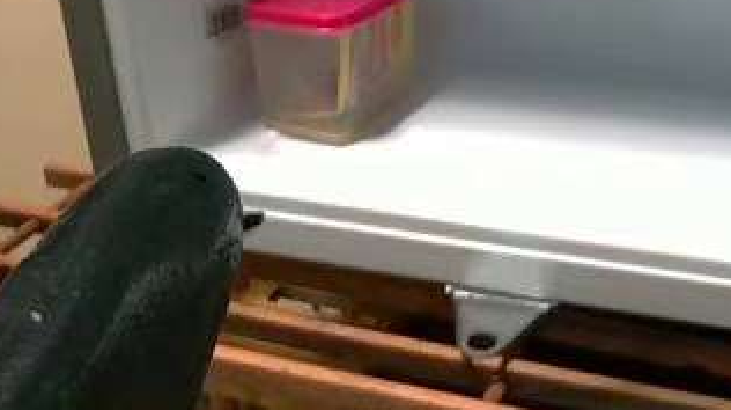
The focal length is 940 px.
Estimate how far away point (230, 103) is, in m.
0.485
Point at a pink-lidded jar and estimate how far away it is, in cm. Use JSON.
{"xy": [334, 33], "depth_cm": 44.2}
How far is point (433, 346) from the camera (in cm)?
38.8
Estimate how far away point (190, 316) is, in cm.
8.3
